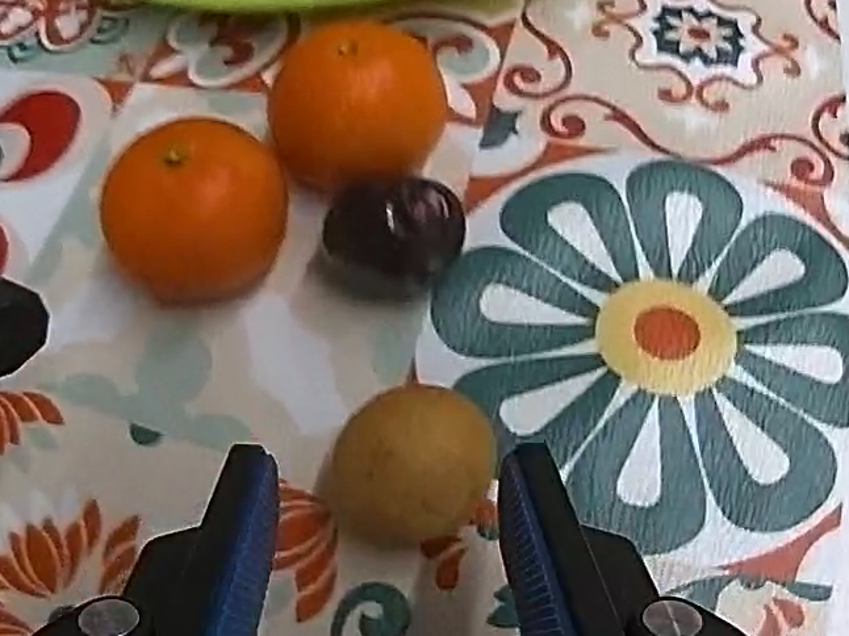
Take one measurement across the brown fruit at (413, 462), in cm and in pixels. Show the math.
Physical span ≈ 3.0 cm
Edges: (375, 543), (449, 388)
Span in the image = √((449 − 375)² + (543 − 388)²) = 172 px
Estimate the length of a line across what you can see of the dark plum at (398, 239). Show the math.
Physical span ≈ 2.8 cm
Edges: (321, 239), (464, 239)
Span in the image = 464 − 321 = 143 px
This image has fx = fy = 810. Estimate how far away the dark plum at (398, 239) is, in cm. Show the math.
Depth = focal length × physical span / span in the image = 810 × 2.8 / 143 = 15.9 cm
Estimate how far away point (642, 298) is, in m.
0.163
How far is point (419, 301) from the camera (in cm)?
17.0
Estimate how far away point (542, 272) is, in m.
0.170
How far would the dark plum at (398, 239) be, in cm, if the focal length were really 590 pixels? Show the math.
Depth = focal length × physical span / span in the image = 590 × 2.8 / 143 = 11.6 cm
